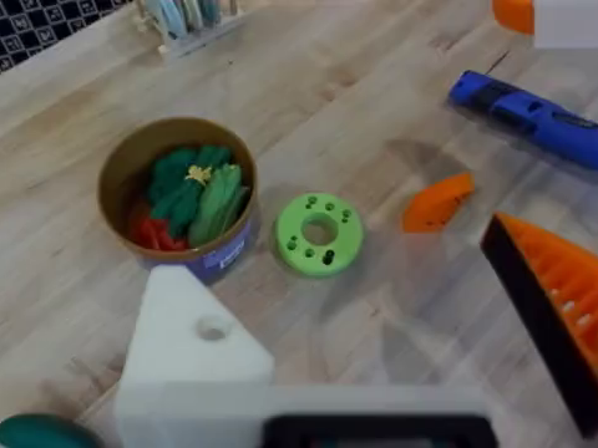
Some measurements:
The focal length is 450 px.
Find the depth of point (270, 314). Use mm. Number only.
452

Range to point (21, 116)? Use mm. Number only.
570

Please identify which of point (432, 366) and point (355, 191) is nearest the camera.
point (432, 366)

How far does the camera sit from point (515, 204)? Use mm. Number only.
549

What's the depth of point (459, 278) in this frame? Use mm. Number only.
491

What's the length of the vector from point (459, 278) to point (432, 366)? Use mm. Number only.
104

What's the depth of point (3, 32) in this frame? Use mm. Number only.
1301

How far do you reckon point (355, 191) is from point (3, 32)? Use mm. Number only.
1321

